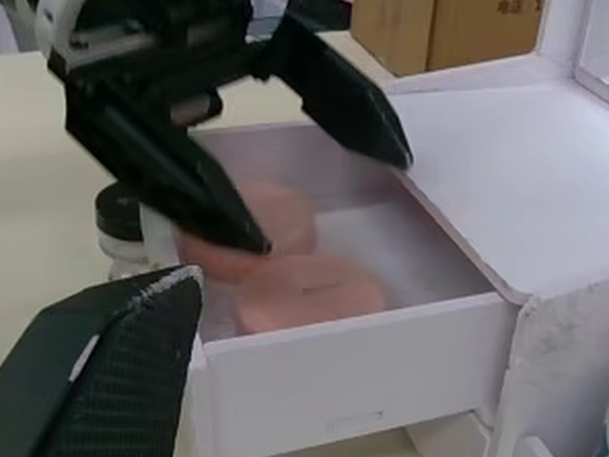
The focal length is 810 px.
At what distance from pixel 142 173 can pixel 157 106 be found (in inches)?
0.96

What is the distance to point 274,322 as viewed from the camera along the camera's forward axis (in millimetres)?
279

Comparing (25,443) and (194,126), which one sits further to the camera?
(194,126)

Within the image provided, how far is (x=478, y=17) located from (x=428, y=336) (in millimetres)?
462

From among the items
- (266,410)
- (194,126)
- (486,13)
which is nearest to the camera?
(266,410)

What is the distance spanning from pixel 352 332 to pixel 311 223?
9.2 centimetres

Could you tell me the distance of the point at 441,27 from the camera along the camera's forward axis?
0.65 metres

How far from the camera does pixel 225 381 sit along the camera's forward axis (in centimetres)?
23.2

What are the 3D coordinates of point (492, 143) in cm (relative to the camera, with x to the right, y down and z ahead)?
(7.9, -3.6, 33.3)

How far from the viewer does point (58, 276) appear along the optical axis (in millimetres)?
439

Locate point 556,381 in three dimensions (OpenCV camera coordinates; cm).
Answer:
(8.4, 5.1, 26.2)

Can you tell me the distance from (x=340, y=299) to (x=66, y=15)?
13.1 centimetres

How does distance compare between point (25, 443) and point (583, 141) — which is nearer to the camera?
point (25, 443)

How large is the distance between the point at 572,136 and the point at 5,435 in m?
0.31

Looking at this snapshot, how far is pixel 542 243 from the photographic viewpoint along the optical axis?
267 mm

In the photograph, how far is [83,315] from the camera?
0.258 ft

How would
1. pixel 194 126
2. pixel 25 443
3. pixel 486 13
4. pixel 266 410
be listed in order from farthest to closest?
pixel 486 13
pixel 194 126
pixel 266 410
pixel 25 443

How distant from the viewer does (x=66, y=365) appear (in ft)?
0.23

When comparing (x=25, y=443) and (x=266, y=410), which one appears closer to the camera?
(x=25, y=443)

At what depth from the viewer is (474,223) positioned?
0.908ft

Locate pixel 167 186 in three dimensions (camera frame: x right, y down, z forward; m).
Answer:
(-0.040, -0.013, 0.253)

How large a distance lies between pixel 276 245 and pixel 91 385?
0.24 metres

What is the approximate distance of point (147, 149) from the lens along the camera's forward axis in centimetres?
25.6
